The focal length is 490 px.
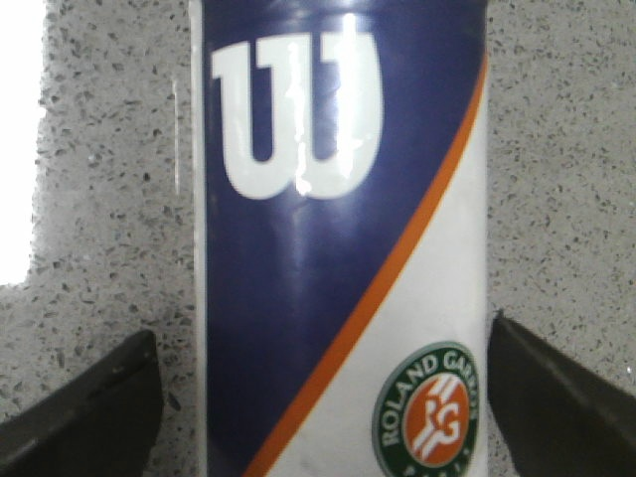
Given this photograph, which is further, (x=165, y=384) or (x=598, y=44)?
(x=598, y=44)

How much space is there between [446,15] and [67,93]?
4.13 inches

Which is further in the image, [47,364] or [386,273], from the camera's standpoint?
[47,364]

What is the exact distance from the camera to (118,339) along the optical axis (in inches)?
5.60

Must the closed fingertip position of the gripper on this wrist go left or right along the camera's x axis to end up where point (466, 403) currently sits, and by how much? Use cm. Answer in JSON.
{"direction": "right", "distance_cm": 2.5}

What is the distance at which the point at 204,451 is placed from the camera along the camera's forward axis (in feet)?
0.317

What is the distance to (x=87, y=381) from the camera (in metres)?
0.090

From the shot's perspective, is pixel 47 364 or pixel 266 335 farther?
pixel 47 364

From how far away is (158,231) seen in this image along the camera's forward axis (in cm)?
14.5

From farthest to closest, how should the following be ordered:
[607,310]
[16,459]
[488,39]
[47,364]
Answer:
[607,310] > [488,39] > [47,364] > [16,459]

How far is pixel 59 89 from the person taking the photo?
13.5cm

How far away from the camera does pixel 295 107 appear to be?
0.079 metres

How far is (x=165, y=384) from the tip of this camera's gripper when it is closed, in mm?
59

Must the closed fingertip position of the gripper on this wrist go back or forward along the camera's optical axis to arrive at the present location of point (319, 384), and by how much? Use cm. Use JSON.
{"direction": "back", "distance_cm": 3.3}

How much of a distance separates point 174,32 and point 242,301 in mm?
96

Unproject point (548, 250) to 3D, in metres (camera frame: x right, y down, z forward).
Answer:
(0.094, 0.010, 0.199)

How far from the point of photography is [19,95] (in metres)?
0.131

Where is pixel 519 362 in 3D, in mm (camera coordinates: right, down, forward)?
(41, 27, 99)

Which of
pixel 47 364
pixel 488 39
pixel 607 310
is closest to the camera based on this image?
pixel 47 364

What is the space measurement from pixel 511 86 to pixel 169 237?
139 millimetres

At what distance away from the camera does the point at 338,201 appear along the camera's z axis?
0.080 m

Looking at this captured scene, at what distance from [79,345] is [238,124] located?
9.2 cm

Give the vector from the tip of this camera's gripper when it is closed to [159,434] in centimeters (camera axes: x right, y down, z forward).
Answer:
(-4.9, 3.0, 3.1)

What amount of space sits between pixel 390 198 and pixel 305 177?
0.047 feet

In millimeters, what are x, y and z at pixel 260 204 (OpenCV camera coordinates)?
(-9, -4, 82)

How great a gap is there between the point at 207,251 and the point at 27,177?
72 millimetres

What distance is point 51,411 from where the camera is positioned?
0.080 metres
